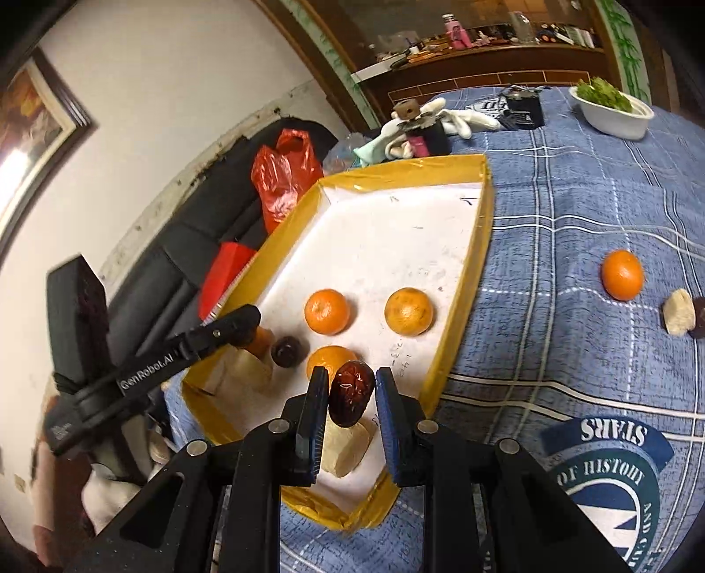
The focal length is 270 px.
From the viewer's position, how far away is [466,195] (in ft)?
0.799

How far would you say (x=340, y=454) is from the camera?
13.0cm

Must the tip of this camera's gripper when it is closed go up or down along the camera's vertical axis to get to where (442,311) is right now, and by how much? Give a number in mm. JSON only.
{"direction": "up", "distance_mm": 32}

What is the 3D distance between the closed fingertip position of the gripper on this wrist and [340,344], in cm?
8.5

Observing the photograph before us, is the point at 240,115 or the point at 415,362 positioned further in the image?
the point at 240,115

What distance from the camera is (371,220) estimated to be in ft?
0.970

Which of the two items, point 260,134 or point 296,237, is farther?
point 260,134

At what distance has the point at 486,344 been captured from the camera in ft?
0.510

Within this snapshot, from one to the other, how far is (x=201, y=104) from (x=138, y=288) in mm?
974

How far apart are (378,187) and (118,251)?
1246 millimetres

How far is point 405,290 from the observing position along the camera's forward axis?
0.178 metres

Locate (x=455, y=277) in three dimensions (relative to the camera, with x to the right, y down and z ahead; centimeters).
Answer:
(8.3, -2.1, 19.7)

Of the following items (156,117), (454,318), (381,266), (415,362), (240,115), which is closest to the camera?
(454,318)

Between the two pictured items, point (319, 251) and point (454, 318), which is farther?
point (319, 251)

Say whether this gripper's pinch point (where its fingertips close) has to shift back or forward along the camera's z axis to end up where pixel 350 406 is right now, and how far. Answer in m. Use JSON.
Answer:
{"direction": "back", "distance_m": 0.019}

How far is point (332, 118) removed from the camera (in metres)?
1.484

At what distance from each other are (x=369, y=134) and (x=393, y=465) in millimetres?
1334

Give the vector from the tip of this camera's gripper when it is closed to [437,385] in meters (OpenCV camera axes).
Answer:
(0.046, 0.006, 0.002)

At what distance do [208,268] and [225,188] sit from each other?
377 mm

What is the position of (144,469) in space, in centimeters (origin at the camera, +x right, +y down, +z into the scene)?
(-12.9, 10.4, 11.0)

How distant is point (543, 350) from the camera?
129 millimetres

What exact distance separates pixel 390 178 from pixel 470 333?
21.2 centimetres

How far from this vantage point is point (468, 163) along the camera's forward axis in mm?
224

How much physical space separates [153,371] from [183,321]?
1.000 m

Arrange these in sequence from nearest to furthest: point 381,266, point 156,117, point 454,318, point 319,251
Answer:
point 454,318 < point 381,266 < point 319,251 < point 156,117

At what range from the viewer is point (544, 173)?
20.4 centimetres

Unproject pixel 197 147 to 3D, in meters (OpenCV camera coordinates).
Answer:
(-0.753, -0.785, 1.034)
